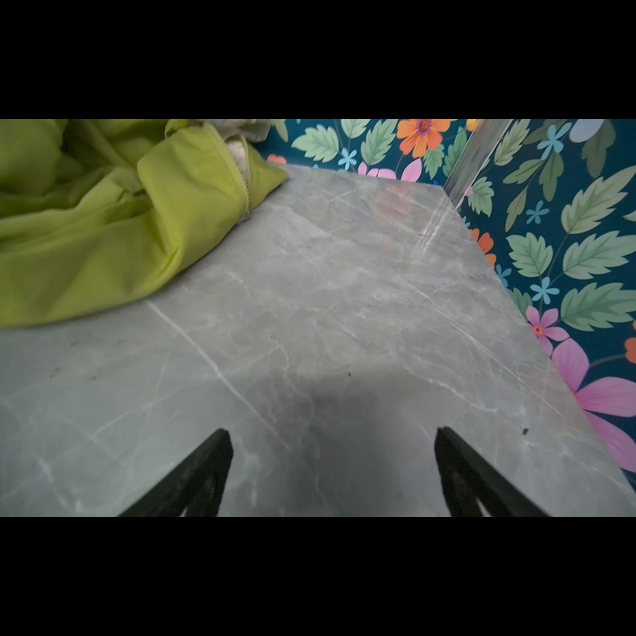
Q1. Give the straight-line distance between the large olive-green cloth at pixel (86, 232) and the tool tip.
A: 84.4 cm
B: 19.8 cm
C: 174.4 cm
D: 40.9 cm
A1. B

